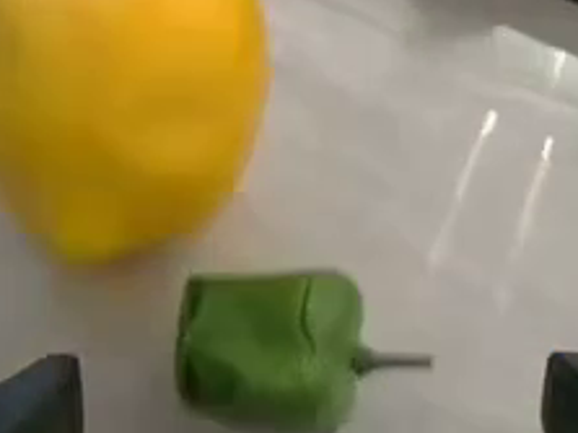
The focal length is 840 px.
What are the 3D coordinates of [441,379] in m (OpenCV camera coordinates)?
(0.029, 0.032, 0.164)

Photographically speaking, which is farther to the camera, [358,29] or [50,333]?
[358,29]

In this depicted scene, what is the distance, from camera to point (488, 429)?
0.16 meters

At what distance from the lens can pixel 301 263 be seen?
17.2 cm

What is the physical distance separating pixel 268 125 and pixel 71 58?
0.216ft

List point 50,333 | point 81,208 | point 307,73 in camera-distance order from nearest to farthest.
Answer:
point 81,208 → point 50,333 → point 307,73

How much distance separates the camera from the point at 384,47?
209 millimetres

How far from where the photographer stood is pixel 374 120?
0.20 meters

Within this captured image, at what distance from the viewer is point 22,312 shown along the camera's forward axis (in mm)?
156

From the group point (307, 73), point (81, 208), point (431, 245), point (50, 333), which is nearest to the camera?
point (81, 208)

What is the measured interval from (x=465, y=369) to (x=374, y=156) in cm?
5.2

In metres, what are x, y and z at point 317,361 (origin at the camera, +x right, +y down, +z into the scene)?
(0.005, 0.024, 0.140)

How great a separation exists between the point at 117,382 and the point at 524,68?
12.8 centimetres

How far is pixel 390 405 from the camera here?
159 mm

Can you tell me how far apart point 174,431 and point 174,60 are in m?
0.07

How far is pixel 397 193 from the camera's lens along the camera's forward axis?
18.6 cm

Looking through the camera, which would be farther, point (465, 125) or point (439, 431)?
point (465, 125)

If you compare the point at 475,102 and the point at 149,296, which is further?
the point at 475,102

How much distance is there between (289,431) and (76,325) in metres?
0.04

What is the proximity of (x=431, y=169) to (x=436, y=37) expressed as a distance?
4.2 centimetres

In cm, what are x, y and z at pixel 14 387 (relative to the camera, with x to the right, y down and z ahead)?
(-3.0, 1.9, 9.0)

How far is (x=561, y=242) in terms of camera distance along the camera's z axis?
0.19m

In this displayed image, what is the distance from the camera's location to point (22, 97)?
0.425 ft
